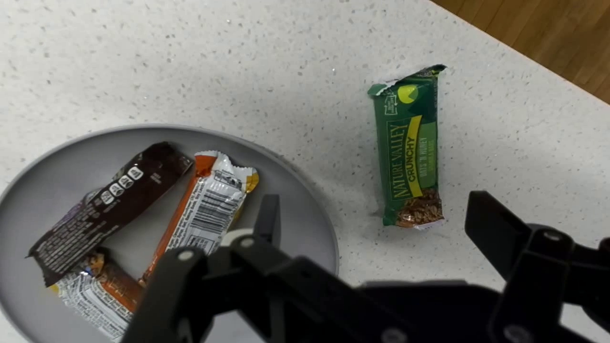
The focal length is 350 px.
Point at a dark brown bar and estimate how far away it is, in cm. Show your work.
Pixel: (114, 209)
Edge pixels: (39, 265), (178, 151)
Apparent size = √((178 - 39)² + (265 - 151)²) = 180 px
True size ≈ 12.6 cm
Distance from the camera = focal length × true size / apparent size = 350 × 12.6 / 180 = 24.5 cm
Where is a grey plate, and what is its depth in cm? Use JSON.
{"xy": [305, 228], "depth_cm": 28.7}
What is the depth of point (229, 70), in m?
0.23
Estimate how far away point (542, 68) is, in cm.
26.4
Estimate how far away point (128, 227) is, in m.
0.27
